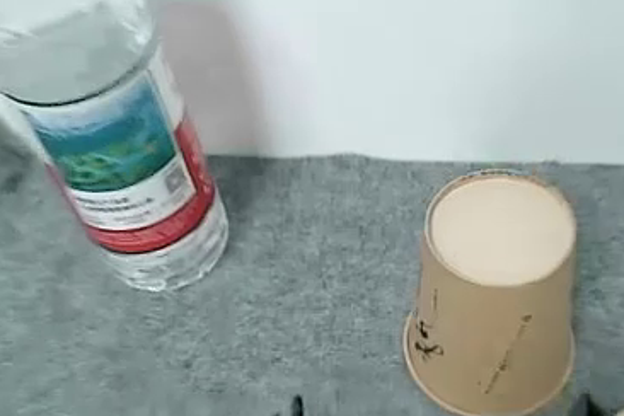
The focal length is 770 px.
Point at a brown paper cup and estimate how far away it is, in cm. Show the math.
Position in the image: (486, 343)
Edge pixels: (419, 294), (570, 296)
Size in pixels = √((570 − 419)² + (296 − 294)²) = 151 px
Actual size ≈ 5.6 cm
Distance from the camera = focal length × actual size / size in pixels = 770 × 5.6 / 151 = 28.6 cm
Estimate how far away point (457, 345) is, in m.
0.29
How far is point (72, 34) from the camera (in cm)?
26.6
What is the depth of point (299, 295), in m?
0.37
